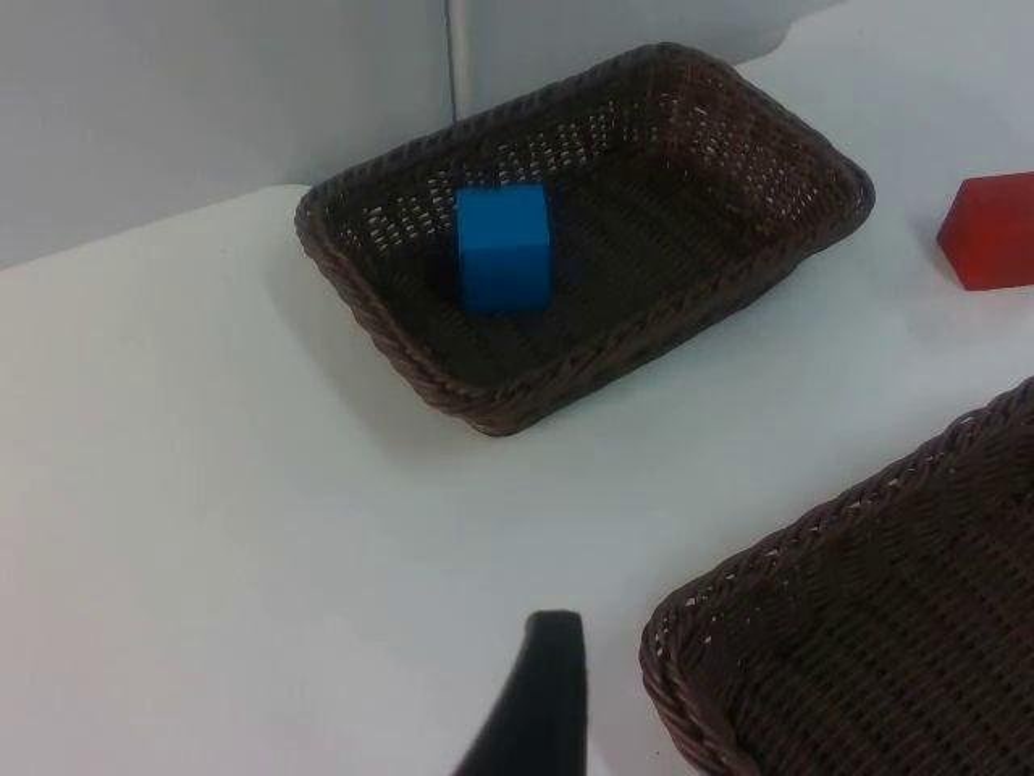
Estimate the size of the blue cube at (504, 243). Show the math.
True size ≈ 6.8 cm
Opposite edges: (500, 189), (509, 310)
Apparent size = sqrt((509 - 500)^2 + (310 - 189)^2) = 121 px
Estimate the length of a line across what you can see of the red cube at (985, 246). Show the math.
True size ≈ 6.5 cm
Opposite edges: (985, 178), (985, 288)
Apparent size = 288 - 178 = 110 px
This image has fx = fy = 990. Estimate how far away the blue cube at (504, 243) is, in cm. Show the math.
Distance = focal length * true size / apparent size = 990 * 6.8 / 121 = 55.6 cm
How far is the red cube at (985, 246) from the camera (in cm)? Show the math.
Distance = focal length * true size / apparent size = 990 * 6.5 / 110 = 58.5 cm
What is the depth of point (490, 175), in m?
0.607
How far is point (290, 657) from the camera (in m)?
0.469
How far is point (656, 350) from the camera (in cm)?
55.7
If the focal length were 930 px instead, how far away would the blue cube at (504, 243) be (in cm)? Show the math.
Distance = focal length * true size / apparent size = 930 * 6.8 / 121 = 52.3 cm
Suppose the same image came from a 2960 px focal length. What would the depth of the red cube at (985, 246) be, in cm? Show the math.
Distance = focal length * true size / apparent size = 2960 * 6.5 / 110 = 174.9 cm
